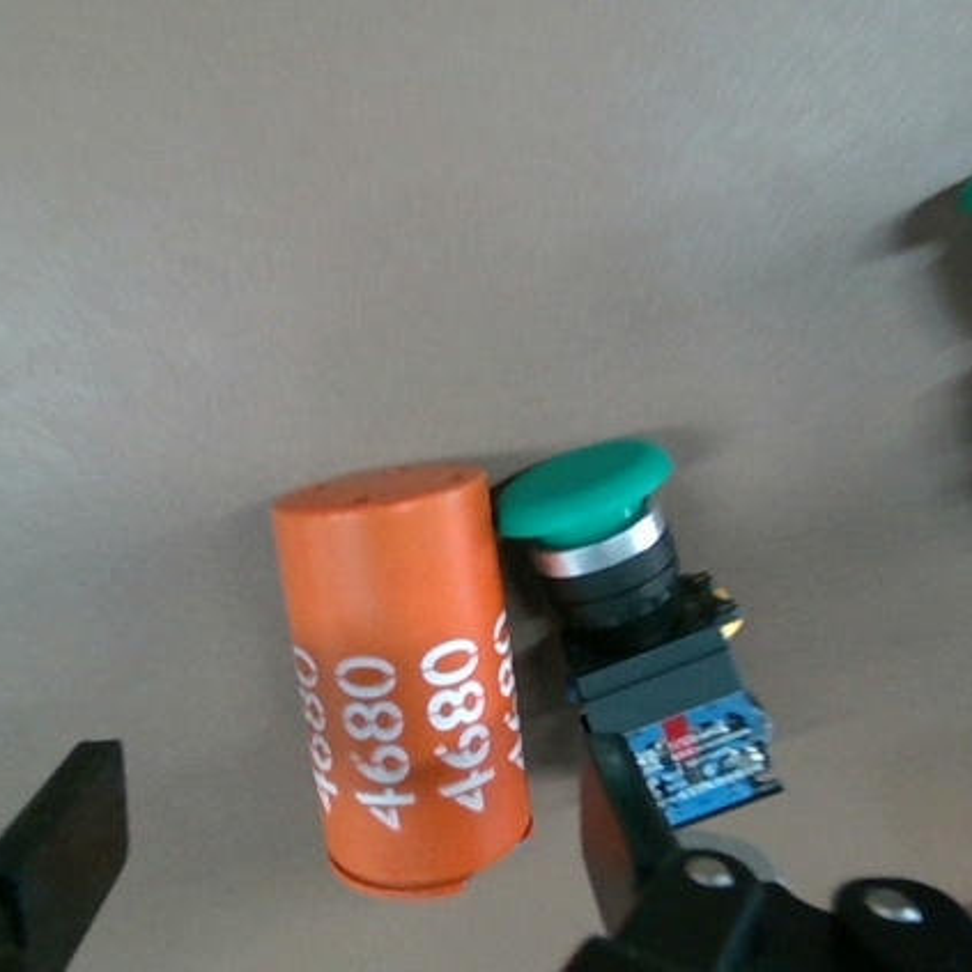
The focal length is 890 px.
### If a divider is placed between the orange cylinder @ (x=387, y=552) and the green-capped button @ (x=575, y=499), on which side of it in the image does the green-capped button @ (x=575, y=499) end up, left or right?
right

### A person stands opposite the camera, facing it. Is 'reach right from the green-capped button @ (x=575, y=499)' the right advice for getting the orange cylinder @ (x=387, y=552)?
yes

